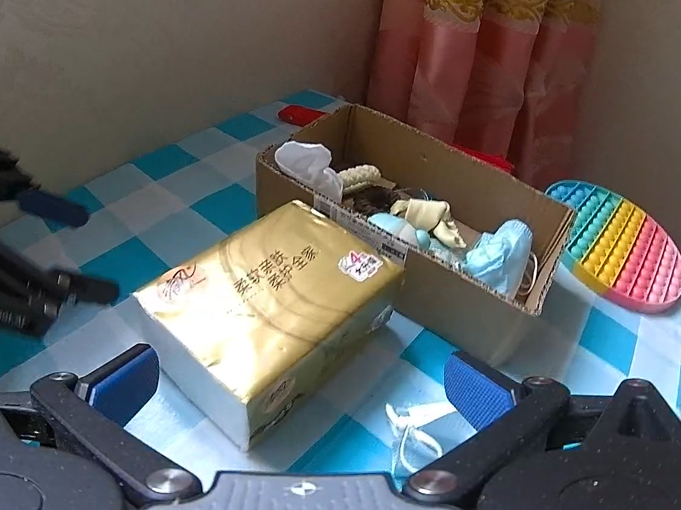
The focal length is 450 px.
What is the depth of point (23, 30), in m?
0.28
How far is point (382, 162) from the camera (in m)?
0.42
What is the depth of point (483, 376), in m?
0.11
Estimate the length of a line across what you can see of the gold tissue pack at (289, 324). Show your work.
Physical span ≈ 10.1 cm
Endpoints: (213, 245), (332, 370)
Span in pixels = sqrt((332 - 213)^2 + (370 - 245)^2) = 173 px
